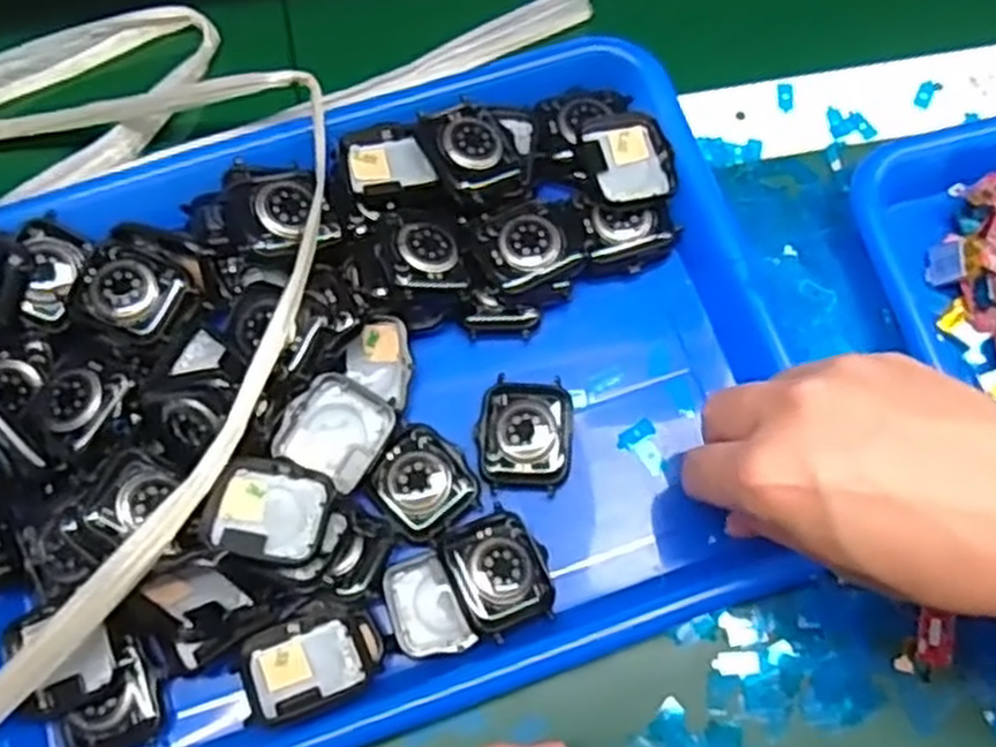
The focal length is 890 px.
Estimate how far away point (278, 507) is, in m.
0.320
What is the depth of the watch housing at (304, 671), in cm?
32.6
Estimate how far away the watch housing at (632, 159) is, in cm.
38.1
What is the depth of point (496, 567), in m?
0.334
